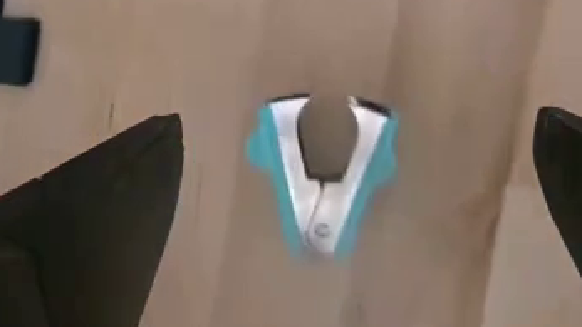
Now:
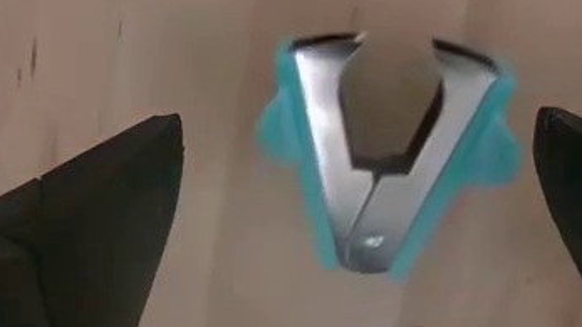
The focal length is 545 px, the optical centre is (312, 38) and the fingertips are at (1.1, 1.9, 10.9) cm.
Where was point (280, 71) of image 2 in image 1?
[261, 115]
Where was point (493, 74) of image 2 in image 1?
[386, 117]
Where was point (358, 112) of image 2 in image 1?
[312, 147]
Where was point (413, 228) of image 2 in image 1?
[348, 219]
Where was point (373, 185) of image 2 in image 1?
[320, 190]
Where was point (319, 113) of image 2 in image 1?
[285, 141]
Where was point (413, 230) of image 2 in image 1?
[348, 221]
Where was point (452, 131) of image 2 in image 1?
[364, 154]
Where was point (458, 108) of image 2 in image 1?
[367, 139]
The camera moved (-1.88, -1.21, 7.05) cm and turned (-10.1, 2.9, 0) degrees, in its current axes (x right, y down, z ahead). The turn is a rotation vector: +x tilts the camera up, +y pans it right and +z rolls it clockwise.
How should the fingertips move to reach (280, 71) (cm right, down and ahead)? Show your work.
Same point in image 1: (261, 115)
Lens distortion: small
With the camera's turn undone = (261, 115) rotated by (10.1, -2.9, 0) degrees = (234, 19)
Shift in y = 19 - 71 = -52 px
Pixels from centre = 19 - 38 = -19 px
Depth = (focal length · move down - pixels from centre · move ahead) / shift = (545 · (-1.21) - (-19) · 7.05) / (-52) = (-659.45 - (-133.95)) / (-52) = -525.5 / (-52) = 10.1 cm
Right of the camera = (x - centre x) · depth / focal length = (280 - 312) · 10.1 / 545 = -0.6 cm
Down from the camera = (y - centre y) · depth / focal length = (71 - 38) · 10.1 / 545 = 0.6 cm
Offset = (right, down, depth) - fingertips = (-0.6, 0.6, 10.1) - (1.1, 1.9, 10.9) = (-1.7, -1.3, -0.8) cm
Between the fingers? maybe
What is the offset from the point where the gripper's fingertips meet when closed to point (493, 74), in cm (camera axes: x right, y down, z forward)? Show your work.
Same point in image 1: (386, 117)
Lens distortion: small
With the camera's turn undone = (386, 117) rotated by (10.1, -2.9, 0) degrees = (357, 20)
Shift in x = 357 - 493 = -136 px
Pixels from centre = 357 - 312 = 45 px
Depth = (focal length · move right - pixels from centre · move ahead) / shift = (545 · (-1.88) - 45 · 7.05) / (-136) = (-1024.6 - 317.25) / (-136) = -1341.85 / (-136) = 9.9 cm
Right of the camera = (x - centre x) · depth / focal length = (493 - 312) · 9.9 / 545 = 3.3 cm
Down from the camera = (y - centre y) · depth / focal length = (74 - 38) · 9.9 / 545 = 0.7 cm
Offset = (right, down, depth) - fingertips = (3.3, 0.7, 9.9) - (1.1, 1.9, 10.9) = (2.2, -1.2, -1.0) cm
Between the fingers? maybe
